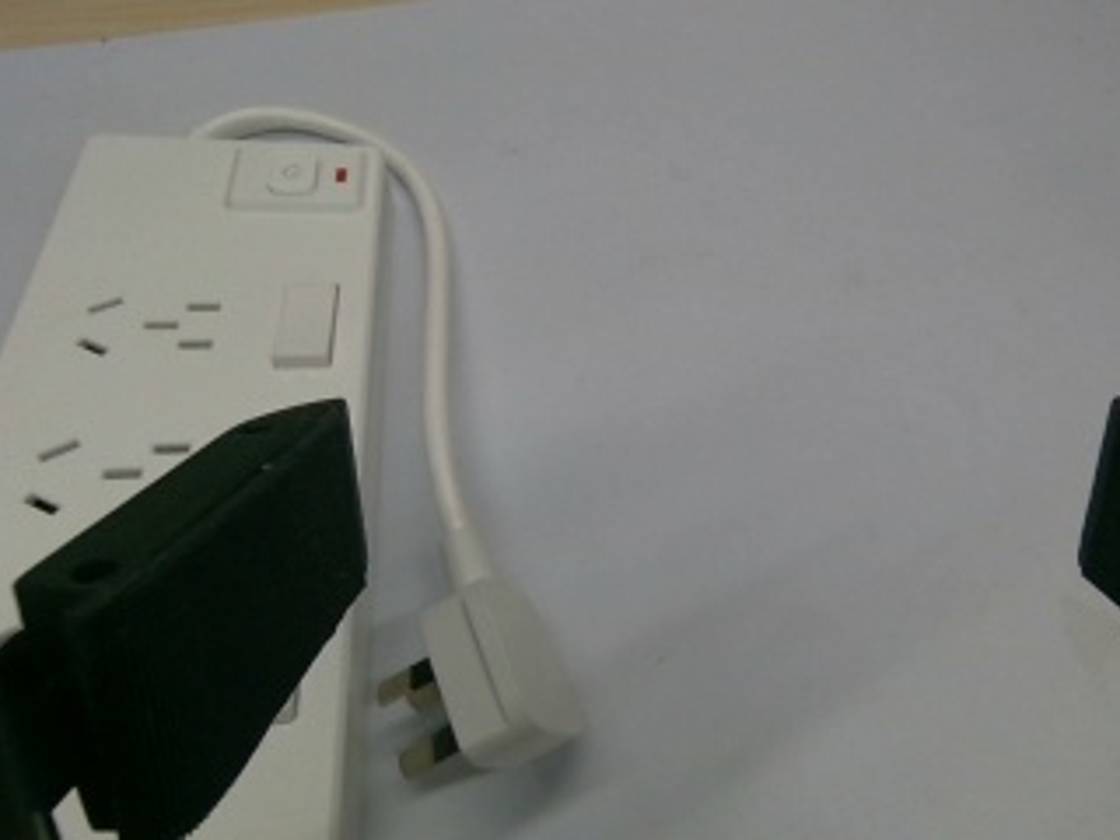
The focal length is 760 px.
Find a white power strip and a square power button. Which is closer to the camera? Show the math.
White power strip: at (194, 313), depth ≈ 19.8 cm
Square power button: at (292, 176), depth ≈ 22.8 cm
Compare the depths: 19.8 < 22.8
Answer: white power strip
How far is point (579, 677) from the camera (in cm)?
18.7
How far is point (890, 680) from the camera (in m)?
0.199
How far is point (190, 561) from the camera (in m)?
0.063
